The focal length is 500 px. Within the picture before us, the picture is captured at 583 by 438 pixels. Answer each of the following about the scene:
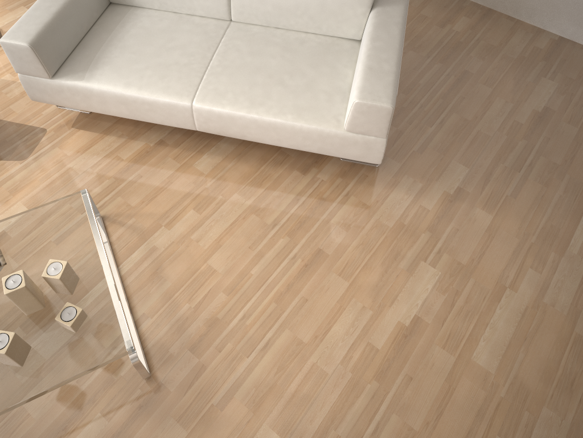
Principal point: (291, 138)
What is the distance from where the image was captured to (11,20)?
324 cm

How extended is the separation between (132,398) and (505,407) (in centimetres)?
136

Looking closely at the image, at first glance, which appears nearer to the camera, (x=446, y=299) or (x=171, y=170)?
(x=446, y=299)

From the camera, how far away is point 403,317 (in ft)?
6.62

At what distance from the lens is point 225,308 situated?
203 centimetres

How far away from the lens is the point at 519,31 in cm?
323

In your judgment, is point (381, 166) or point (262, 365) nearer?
point (262, 365)

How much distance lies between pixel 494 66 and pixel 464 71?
0.64ft

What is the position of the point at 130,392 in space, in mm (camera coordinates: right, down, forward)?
(-589, 925, 1825)

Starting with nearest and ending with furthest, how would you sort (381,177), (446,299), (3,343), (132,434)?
(3,343)
(132,434)
(446,299)
(381,177)

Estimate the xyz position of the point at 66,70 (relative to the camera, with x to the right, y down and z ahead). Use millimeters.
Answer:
(-1068, -326, 2371)

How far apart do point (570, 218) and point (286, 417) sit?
1563 millimetres

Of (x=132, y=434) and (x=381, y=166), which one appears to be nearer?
(x=132, y=434)

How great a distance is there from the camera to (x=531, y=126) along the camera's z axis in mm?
2695

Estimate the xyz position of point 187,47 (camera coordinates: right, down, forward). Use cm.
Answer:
(-51, -45, 247)

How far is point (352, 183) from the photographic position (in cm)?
244

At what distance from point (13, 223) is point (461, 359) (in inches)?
72.2

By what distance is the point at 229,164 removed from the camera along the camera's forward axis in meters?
2.50

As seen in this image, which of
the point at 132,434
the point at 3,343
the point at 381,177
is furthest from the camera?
the point at 381,177

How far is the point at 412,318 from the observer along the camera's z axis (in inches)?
79.3

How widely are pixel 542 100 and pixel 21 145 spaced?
9.30 ft

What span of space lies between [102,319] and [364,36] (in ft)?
5.26

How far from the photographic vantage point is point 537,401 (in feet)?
5.98
